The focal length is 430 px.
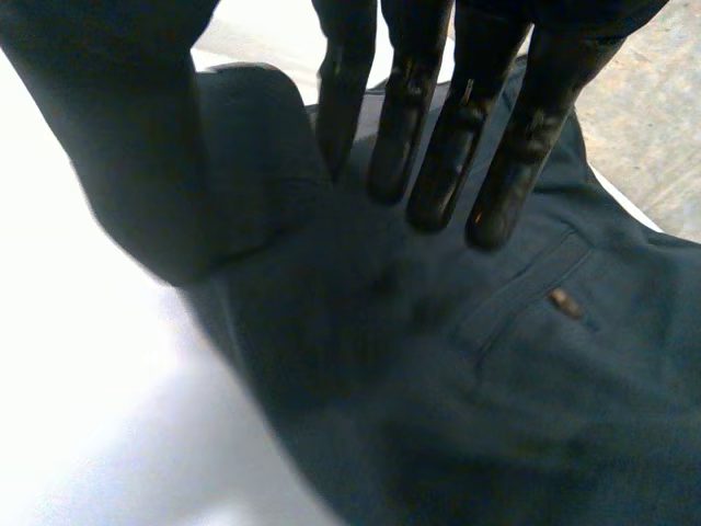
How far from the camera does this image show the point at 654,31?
1.885 feet

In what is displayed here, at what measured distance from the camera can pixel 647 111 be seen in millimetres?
589

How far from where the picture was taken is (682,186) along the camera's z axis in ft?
1.861

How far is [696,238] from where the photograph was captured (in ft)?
1.852

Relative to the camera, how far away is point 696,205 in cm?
55.9

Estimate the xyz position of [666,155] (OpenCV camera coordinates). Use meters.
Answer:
(0.432, -0.141, 0.577)

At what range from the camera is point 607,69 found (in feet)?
2.033

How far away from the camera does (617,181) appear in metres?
0.626

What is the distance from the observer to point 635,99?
0.598 meters

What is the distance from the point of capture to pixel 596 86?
2.074 ft
